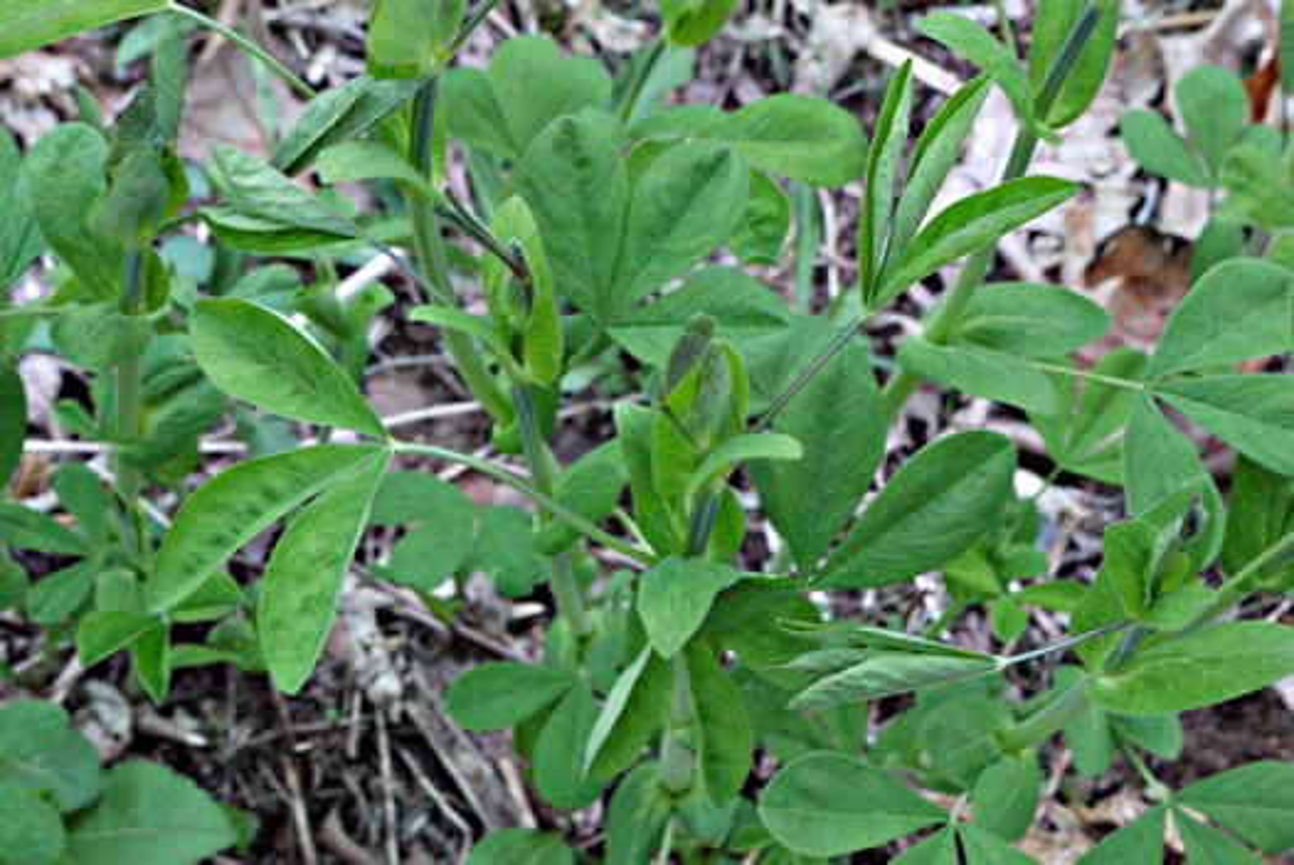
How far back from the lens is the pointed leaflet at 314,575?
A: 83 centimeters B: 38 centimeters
B

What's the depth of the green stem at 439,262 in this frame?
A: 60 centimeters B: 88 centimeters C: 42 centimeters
C

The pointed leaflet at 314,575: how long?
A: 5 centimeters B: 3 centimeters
A

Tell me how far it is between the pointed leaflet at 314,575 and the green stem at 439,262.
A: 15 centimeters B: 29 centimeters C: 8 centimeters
C

